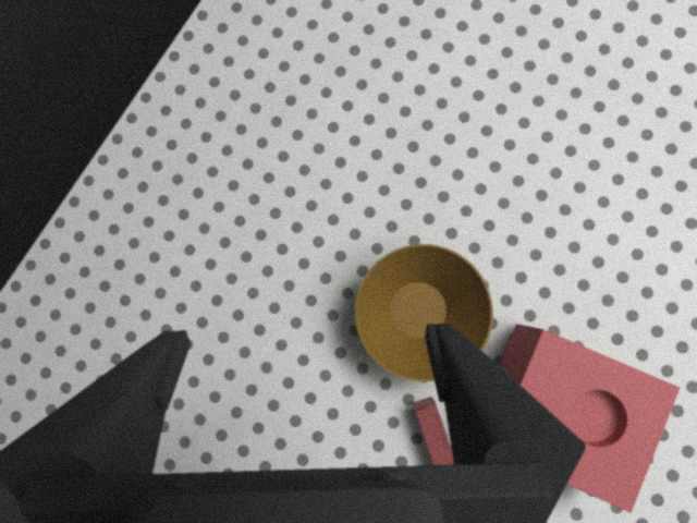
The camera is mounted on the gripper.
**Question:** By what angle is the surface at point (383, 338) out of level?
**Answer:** 56 deg

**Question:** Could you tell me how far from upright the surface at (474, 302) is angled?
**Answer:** 33 deg

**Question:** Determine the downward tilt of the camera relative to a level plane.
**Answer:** 85 deg

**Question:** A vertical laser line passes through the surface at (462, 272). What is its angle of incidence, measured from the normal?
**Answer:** 58 deg

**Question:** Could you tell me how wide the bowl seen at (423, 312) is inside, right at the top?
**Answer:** 0.092 m

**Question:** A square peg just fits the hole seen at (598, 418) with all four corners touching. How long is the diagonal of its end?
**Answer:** 0.036 m

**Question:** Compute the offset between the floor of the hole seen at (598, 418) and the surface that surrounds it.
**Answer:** 0.010 m

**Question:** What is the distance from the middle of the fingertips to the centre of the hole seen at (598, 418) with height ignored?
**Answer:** 0.175 m

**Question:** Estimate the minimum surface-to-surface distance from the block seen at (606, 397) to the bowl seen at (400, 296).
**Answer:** 0.026 m

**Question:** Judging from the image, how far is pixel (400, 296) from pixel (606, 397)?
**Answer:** 0.154 m

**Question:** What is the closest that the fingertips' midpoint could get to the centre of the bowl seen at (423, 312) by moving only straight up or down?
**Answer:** 0.052 m

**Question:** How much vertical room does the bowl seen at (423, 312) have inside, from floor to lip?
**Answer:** 0.038 m

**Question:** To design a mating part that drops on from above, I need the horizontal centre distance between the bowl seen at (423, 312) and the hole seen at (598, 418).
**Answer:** 0.128 m

